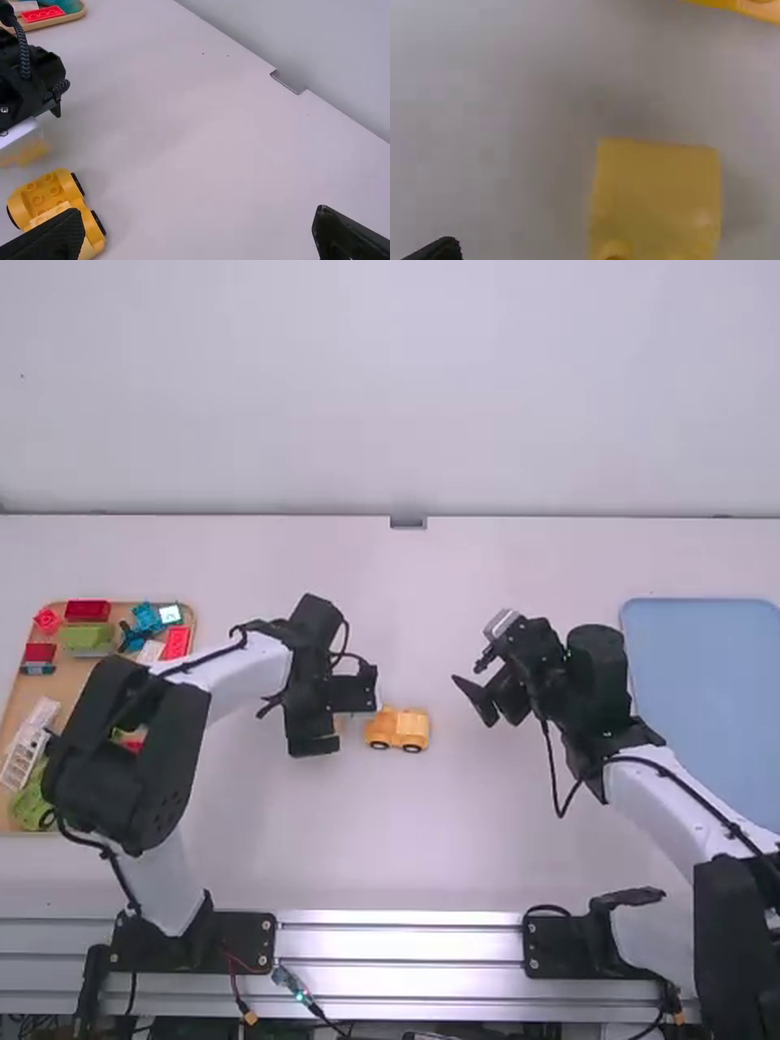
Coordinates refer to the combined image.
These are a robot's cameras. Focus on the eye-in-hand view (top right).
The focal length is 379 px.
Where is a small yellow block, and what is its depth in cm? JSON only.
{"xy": [654, 233], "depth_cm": 8.5}
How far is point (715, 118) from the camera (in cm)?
10.3
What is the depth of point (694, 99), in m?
0.10
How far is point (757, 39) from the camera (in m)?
0.10
